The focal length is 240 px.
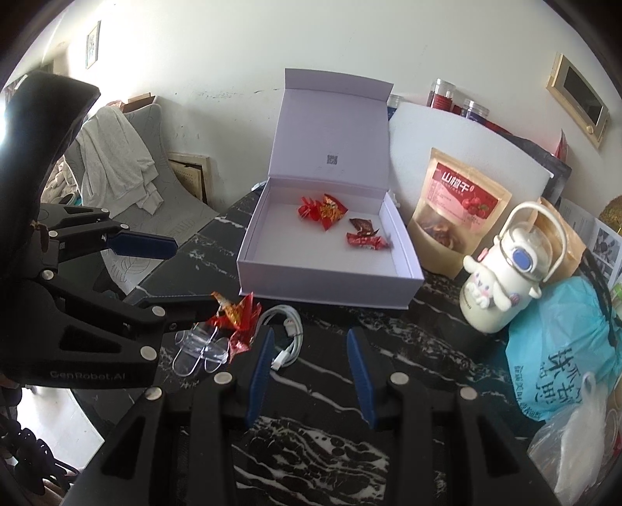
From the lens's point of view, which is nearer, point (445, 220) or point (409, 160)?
point (445, 220)

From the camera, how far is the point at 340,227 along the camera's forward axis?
16.10 inches

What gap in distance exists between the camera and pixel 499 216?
0.26m

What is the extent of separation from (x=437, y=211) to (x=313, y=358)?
0.904ft

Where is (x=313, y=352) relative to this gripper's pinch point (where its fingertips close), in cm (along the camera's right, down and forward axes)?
(0.4, 5.5, 12.3)

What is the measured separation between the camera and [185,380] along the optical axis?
0.683 feet

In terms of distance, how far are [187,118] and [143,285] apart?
2.729ft

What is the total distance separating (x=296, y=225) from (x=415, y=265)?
20.7 cm

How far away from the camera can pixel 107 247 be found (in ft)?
0.39

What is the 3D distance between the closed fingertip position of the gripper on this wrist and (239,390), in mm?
65

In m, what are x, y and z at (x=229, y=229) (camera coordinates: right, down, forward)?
(-0.133, -0.066, 0.382)

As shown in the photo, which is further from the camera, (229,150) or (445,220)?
(229,150)

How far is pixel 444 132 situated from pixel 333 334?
0.38 meters

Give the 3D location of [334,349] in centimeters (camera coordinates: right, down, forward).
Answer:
(2.8, 9.0, 25.7)

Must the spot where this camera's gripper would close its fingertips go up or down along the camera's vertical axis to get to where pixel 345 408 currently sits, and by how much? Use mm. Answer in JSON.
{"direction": "down", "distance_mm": 104}

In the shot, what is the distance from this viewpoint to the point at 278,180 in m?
0.41

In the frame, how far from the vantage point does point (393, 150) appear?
409mm

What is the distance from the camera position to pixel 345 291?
0.923 ft

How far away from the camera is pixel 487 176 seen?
0.28 m

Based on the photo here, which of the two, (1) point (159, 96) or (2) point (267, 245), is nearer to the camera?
(2) point (267, 245)

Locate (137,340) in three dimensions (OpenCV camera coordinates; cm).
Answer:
(-7.5, 3.1, 8.0)

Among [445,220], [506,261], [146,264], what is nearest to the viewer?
[506,261]

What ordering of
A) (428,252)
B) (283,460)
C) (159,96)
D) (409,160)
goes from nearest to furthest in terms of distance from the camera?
(283,460), (428,252), (409,160), (159,96)

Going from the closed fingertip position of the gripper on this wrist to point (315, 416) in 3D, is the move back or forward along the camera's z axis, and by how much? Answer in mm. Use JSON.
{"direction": "forward", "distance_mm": 73}

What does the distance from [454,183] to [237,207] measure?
14.77 inches

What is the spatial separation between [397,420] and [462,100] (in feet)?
2.15

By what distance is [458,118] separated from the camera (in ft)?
0.94
